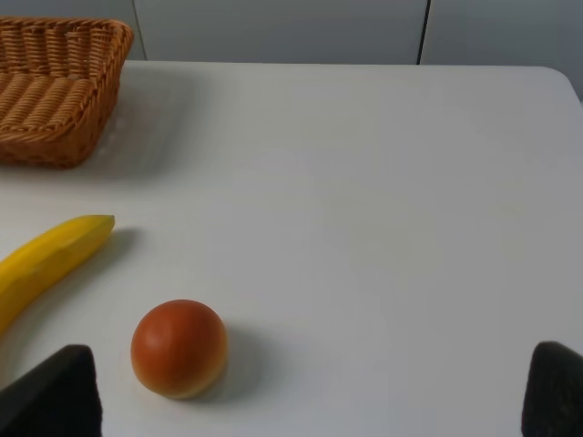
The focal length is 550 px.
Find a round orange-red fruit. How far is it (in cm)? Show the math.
Position in the image: (179, 348)
Opposite edges: (179, 299), (179, 399)
Apparent size = 399 - 299 = 100 px
Actual size: about 6.4 cm
Distance = focal length * actual size / apparent size = 550 * 6.4 / 100 = 35.2 cm
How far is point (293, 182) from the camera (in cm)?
51.8
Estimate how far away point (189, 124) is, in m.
0.572
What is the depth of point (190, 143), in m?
0.553
